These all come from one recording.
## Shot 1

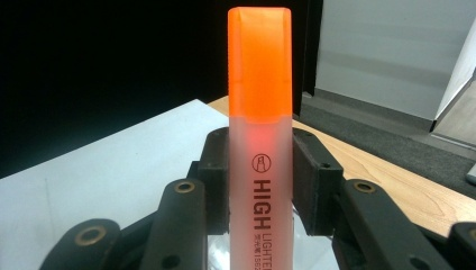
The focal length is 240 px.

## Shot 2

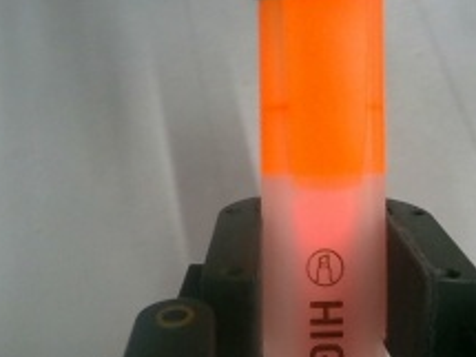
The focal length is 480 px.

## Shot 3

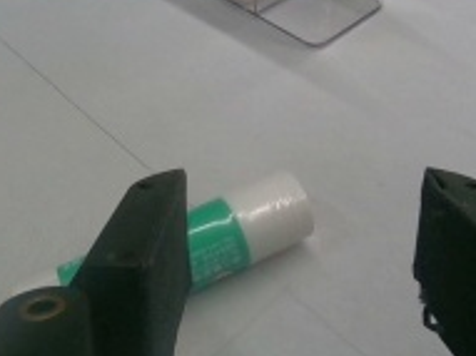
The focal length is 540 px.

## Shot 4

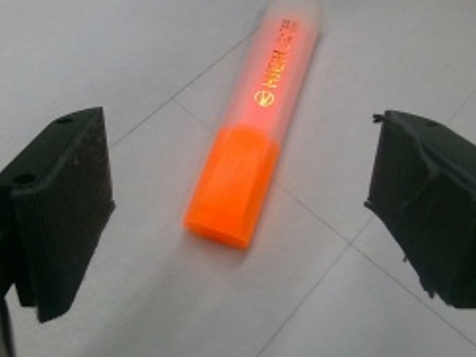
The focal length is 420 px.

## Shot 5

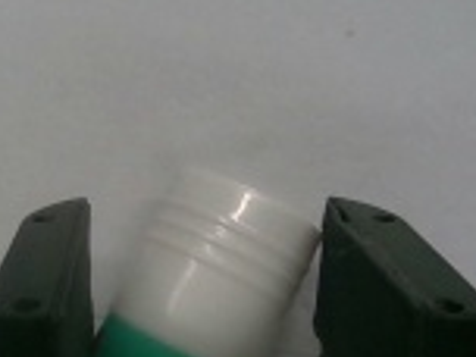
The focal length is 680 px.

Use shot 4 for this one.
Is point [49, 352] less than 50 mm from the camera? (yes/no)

No

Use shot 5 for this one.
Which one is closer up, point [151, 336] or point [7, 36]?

Point [151, 336]

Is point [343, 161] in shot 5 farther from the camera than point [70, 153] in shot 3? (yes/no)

No

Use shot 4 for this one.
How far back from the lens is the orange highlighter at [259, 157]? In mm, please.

152 mm

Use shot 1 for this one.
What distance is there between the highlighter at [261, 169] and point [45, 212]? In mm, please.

353 mm

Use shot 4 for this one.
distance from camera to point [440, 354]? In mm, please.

140 mm

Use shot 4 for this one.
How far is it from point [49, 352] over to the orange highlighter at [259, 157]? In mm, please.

95 mm

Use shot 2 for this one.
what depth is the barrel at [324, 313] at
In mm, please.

73 mm

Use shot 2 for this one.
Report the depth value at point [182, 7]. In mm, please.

187 mm

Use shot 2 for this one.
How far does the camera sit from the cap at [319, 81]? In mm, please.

76 mm

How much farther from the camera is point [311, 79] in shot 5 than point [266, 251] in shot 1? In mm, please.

52 mm

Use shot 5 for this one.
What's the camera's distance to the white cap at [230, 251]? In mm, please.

84 mm

